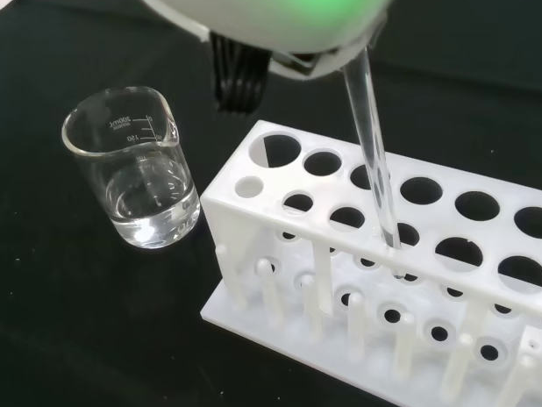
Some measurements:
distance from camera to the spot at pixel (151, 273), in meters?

Approximately 0.380 meters.

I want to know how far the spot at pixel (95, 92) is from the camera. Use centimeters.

That's 53.0 centimeters.

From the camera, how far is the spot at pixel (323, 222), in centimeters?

It's roughly 27.6 centimeters from the lens.

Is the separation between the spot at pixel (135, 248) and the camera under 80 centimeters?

Yes

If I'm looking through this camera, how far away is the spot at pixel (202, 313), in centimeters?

34.8 centimeters, roughly.

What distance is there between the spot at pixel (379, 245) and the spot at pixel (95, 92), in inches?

14.7 inches or so.

